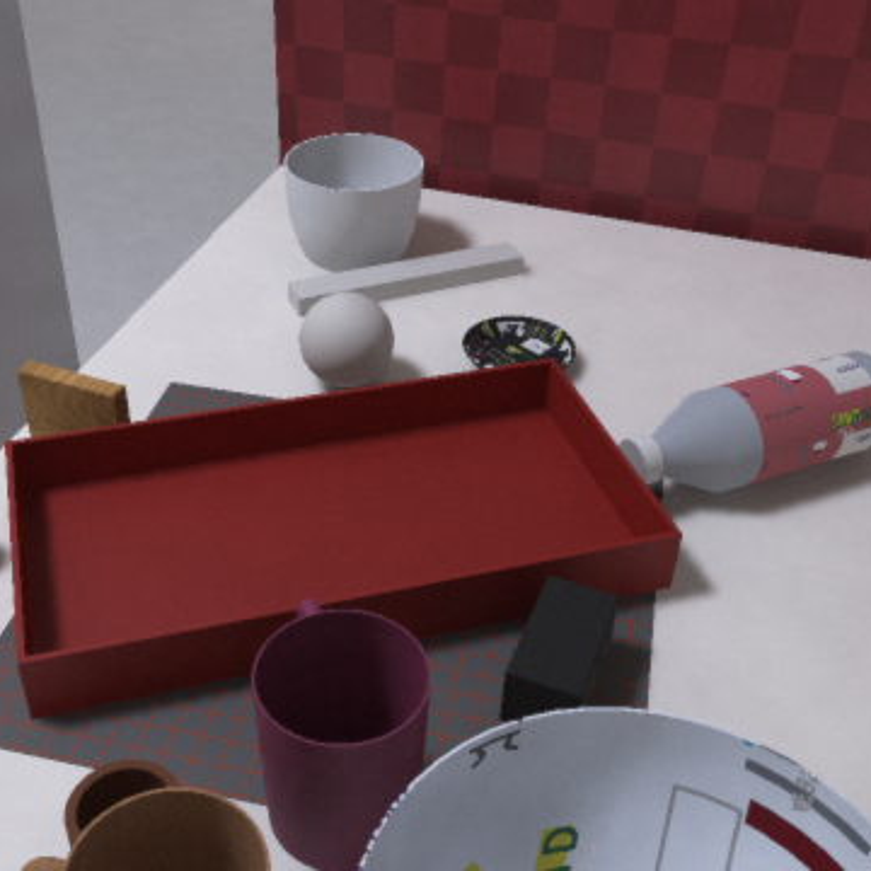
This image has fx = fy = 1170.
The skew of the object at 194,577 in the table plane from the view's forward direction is 70 degrees.
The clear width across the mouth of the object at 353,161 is 4 inches.
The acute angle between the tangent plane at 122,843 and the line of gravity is 2 degrees.
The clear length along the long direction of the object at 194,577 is 14 inches.
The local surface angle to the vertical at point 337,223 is 5 degrees.
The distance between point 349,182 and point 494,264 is 6 inches.
